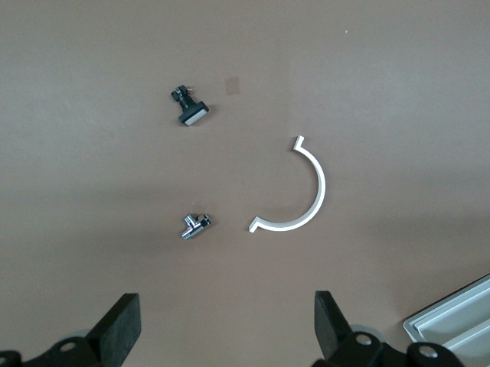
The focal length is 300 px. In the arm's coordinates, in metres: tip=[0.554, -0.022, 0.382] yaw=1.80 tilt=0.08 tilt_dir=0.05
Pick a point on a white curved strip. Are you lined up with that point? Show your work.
White curved strip: pixel (321, 186)
Where the gripper would land: (245, 184)
Error right in the picture ≈ 0.139 m
Error up in the picture ≈ -0.005 m
Picture right, in the arm's axes = (cos(yaw), sin(yaw)) = (cos(1.80), sin(1.80)) = (-0.227, 0.974)
Picture up, in the arm's axes = (-sin(yaw), cos(yaw)) = (-0.974, -0.227)
Move = error right × picture right + error up × picture up = 0.139 × (-0.227, 0.974) + (-0.005) × (-0.974, -0.227) = (-0.027, 0.137) m
Target = tip + move = (0.554, -0.022) + (-0.027, 0.137) = (0.527, 0.115) m
Distance to move = √((-0.027)² + 0.137²) = 0.140 m
Lined up (within 0.02 m)? 0.140 ≥ 0.02, so no
